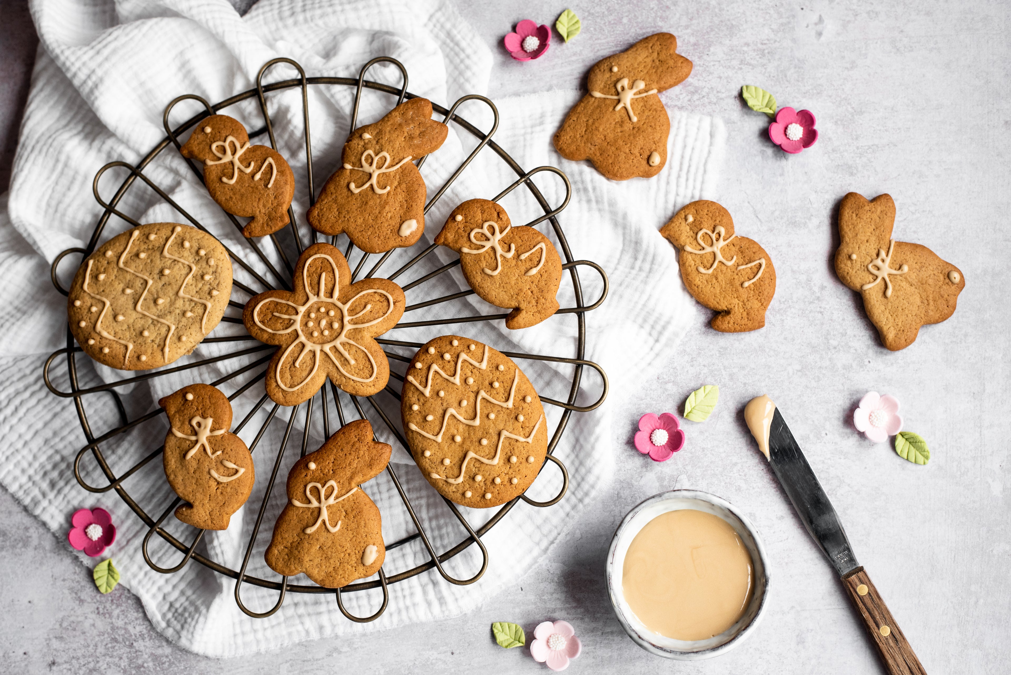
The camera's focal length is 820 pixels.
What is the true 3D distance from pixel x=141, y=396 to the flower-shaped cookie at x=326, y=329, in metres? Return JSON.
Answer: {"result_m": 0.140}
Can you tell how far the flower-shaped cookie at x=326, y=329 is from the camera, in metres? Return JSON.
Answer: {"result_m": 0.416}
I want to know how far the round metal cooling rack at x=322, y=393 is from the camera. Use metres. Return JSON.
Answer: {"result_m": 0.440}
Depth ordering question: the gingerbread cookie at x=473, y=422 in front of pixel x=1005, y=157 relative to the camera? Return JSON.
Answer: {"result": true}
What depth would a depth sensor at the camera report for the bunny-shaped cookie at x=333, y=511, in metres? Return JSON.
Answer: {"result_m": 0.429}
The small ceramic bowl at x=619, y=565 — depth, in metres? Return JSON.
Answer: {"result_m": 0.455}
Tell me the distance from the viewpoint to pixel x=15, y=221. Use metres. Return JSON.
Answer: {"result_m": 0.458}
